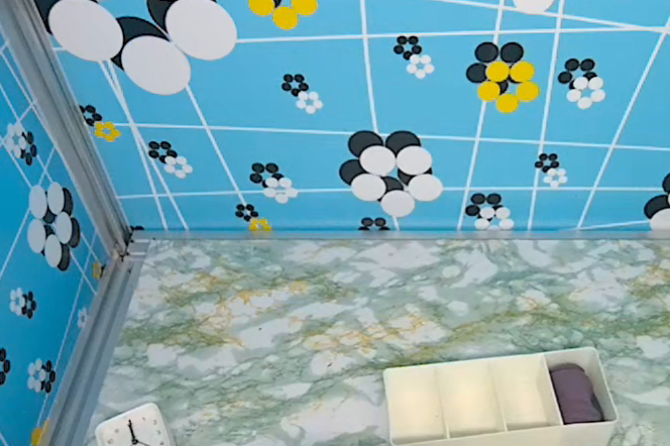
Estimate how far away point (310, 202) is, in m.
1.226
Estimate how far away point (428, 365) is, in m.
1.059
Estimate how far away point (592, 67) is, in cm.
104.2
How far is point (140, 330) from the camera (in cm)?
110.5
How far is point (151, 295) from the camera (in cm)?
114.9
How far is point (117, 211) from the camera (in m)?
1.219
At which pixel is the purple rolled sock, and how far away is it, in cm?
(575, 394), 97.0 cm
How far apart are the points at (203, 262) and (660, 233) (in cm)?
75.8
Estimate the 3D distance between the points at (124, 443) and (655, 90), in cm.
87.2
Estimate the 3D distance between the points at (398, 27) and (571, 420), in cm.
56.3
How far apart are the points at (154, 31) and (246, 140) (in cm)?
20.3
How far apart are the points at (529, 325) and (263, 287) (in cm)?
41.6
